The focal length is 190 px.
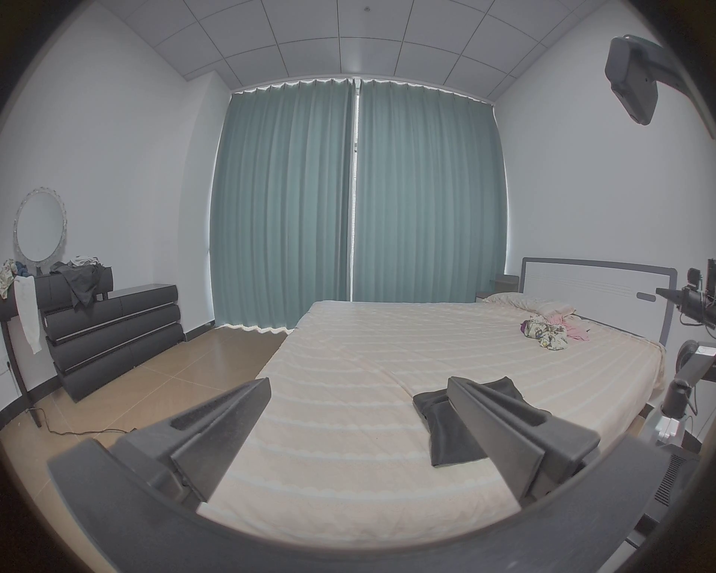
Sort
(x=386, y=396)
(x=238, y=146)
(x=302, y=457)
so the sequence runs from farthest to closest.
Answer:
1. (x=238, y=146)
2. (x=386, y=396)
3. (x=302, y=457)

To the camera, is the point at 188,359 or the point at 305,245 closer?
the point at 188,359

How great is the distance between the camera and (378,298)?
1938 mm

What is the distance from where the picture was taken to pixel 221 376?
3.497 feet

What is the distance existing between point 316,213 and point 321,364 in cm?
156.5

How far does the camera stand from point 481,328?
94.7 centimetres

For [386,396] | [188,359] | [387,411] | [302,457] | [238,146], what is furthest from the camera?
[238,146]

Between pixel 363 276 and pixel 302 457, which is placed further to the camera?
pixel 363 276

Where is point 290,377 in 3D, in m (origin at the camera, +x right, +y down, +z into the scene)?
(-0.193, 0.260, 0.509)

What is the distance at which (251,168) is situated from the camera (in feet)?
5.55

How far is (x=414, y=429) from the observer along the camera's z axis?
0.34m

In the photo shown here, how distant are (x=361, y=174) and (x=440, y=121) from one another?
1188mm

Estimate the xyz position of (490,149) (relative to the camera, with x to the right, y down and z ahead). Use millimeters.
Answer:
(1566, -1627, 1696)

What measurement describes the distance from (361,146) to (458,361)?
202.2 cm

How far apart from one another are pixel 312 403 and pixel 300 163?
6.762 ft

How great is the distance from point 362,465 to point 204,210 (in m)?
2.40

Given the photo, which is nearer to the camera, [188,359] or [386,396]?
[386,396]

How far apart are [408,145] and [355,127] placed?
1.915ft

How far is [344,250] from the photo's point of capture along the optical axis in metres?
1.85

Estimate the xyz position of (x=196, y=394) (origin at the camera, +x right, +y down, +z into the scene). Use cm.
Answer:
(-93.5, 62.5, 82.6)

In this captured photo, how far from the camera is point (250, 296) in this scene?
6.242 ft

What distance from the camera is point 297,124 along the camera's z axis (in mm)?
1636

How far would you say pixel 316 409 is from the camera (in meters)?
0.40
